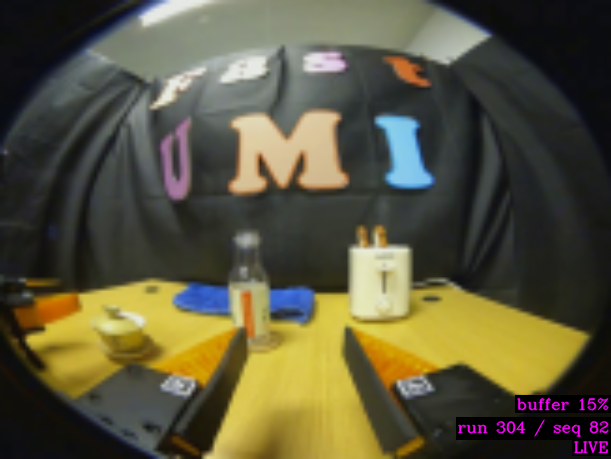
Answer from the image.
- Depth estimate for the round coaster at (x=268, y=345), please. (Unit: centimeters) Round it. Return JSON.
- {"answer_cm": 27}
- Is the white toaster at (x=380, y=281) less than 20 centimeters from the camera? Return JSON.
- {"answer": false}
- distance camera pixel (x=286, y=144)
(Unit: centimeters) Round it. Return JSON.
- {"answer_cm": 61}
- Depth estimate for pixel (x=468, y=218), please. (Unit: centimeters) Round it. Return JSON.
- {"answer_cm": 54}
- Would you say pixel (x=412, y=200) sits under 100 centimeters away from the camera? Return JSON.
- {"answer": true}
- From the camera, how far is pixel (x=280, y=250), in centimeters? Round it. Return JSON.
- {"answer_cm": 62}
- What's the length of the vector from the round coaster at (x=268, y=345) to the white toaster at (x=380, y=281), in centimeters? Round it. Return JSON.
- {"answer_cm": 23}
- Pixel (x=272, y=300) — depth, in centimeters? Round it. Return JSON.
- {"answer_cm": 44}
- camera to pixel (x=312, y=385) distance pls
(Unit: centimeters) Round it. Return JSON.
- {"answer_cm": 18}
